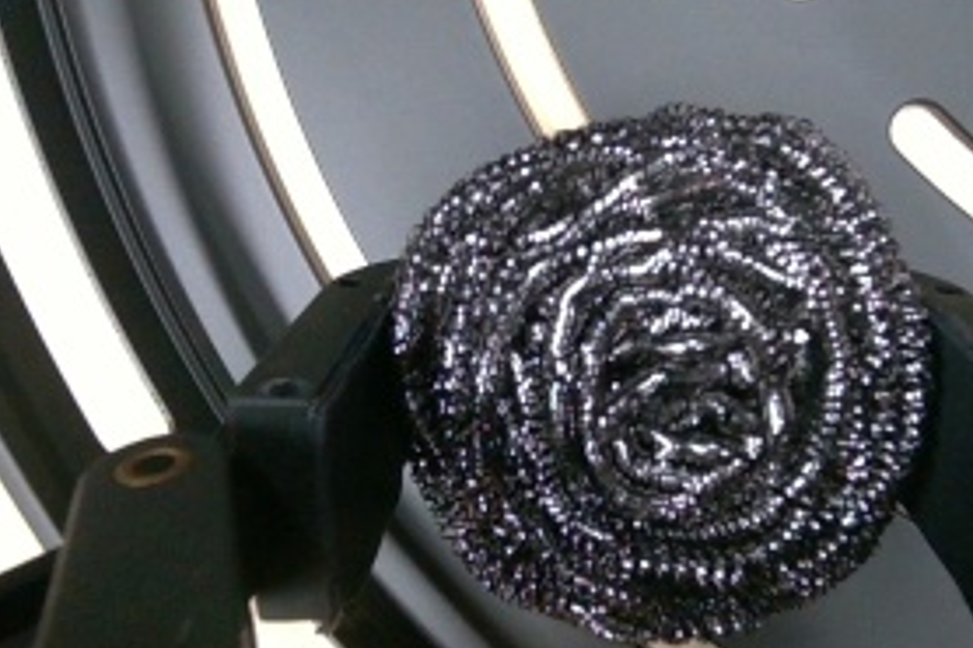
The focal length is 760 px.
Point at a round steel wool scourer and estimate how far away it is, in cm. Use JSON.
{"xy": [663, 334], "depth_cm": 6.1}
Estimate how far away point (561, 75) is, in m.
0.114
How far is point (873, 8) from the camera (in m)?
0.109
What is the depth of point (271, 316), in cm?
12.1
